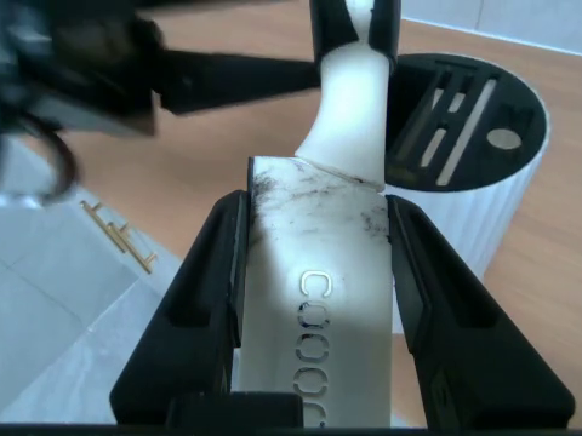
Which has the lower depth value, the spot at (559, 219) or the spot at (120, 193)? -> the spot at (559, 219)
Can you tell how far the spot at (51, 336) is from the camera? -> Depth: 114.7 centimeters.
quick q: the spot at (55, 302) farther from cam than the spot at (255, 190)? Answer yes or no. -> Yes.
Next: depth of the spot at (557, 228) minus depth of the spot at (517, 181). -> 21.8 centimeters more distance.
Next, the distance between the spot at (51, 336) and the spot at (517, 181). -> It comes to 129.8 centimeters.
